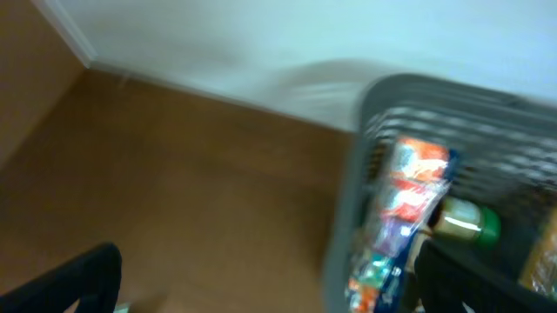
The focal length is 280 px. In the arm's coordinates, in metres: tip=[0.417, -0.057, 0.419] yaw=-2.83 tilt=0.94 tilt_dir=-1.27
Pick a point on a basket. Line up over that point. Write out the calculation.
Basket: at (471, 118)
Going straight down, the gripper lands at: (273, 295)
Error right in the picture ~ 0.235 m
Error up in the picture ~ 0.186 m
Picture right, in the arm's axes = (cos(yaw), sin(yaw)) = (cos(-2.83), sin(-2.83)) = (-0.952, -0.307)
Picture up, in the arm's axes = (-sin(yaw), cos(yaw)) = (0.307, -0.952)
Move = error right * picture right + error up * picture up = 0.235 * (-0.952, -0.307) + 0.186 * (0.307, -0.952) = (-0.167, -0.249) m
New position = tip + move = (0.417, -0.057) + (-0.167, -0.249) = (0.250, -0.306) m
Length of the move = sqrt((-0.167)**2 + (-0.249)**2) = 0.300 m
Lined up already (within 0.02 m)? 0.300 >= 0.02, so no
